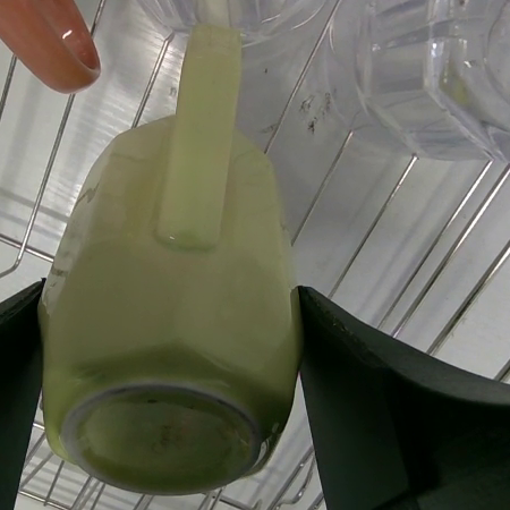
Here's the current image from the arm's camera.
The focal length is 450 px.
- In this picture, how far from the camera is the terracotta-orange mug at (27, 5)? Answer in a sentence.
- The distance from the camera to the terracotta-orange mug at (27, 5) comes out to 117 mm.
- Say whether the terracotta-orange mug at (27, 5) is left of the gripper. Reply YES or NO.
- YES
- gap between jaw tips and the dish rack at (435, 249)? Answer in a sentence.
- From the end effector fingertips to the dish rack at (435, 249) it is 161 mm.
